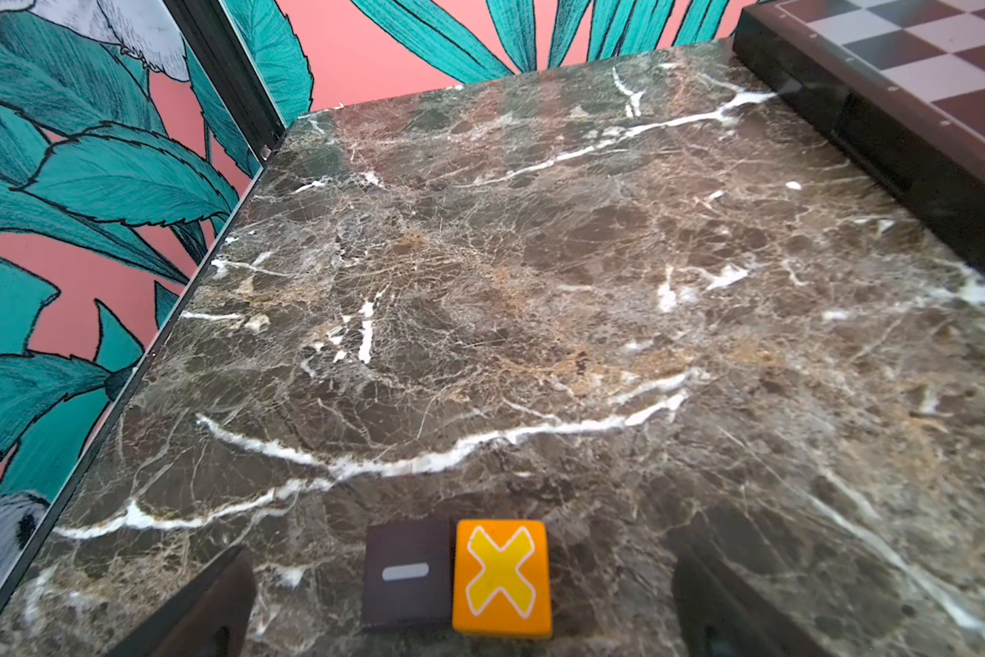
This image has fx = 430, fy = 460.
Is the cube located at [499, 604] too wide to go between the gripper's fingers at their full opening of 4.3 cm? Yes or no?
Answer:
No.
Horizontal position check: is the checkerboard located at [966, 28] right or left of the cube located at [499, 604] in the image?
Answer:
right
Toward the checkerboard located at [966, 28], does the cube located at [499, 604] need to move up or down in the image?
Answer:
up
Depth relative to the camera, the checkerboard located at [966, 28] vs the cube located at [499, 604]: closer or farther?
Answer:
farther
